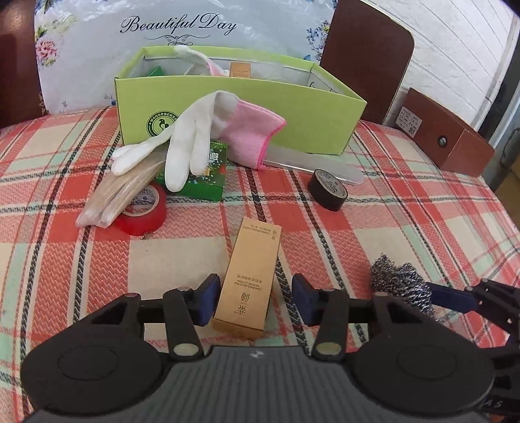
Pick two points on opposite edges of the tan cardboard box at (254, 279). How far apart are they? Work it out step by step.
True span ~ 2.9 cm
Endpoints: (226, 272), (271, 284)
Span in the image = sqrt((271 - 226)**2 + (284 - 272)**2) = 47 px
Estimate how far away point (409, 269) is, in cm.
16.2
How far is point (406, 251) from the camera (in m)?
0.229
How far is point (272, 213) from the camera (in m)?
0.218
